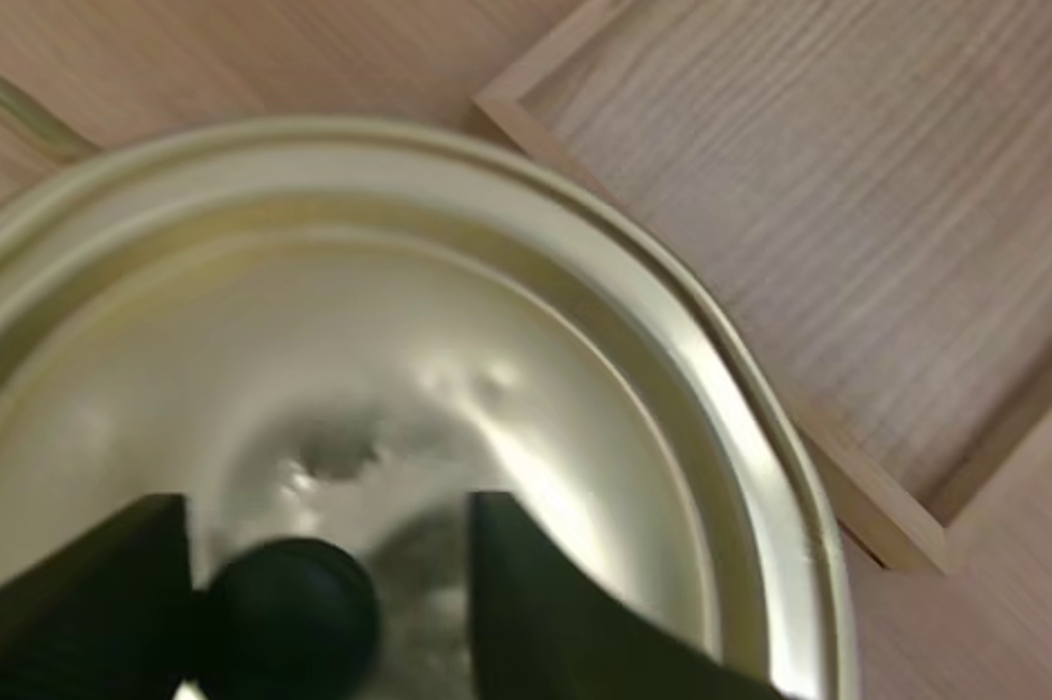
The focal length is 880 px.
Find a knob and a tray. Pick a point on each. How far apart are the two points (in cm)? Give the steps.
Knob: pixel (287, 627), depth ~ 11.9 cm
Tray: pixel (858, 90), depth ~ 24.2 cm
Difference across the image ~ 17.5 cm
Depth difference = 24.2 - 11.9 = 12.3 cm
Total distance = sqrt(difference across the image**2 + depth difference**2) = sqrt(17.5**2 + 12.3**2) = 21.4 cm
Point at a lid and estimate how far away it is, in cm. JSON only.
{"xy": [363, 316], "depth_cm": 15.7}
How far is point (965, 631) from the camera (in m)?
0.222
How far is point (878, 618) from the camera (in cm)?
22.1
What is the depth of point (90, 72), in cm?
23.8
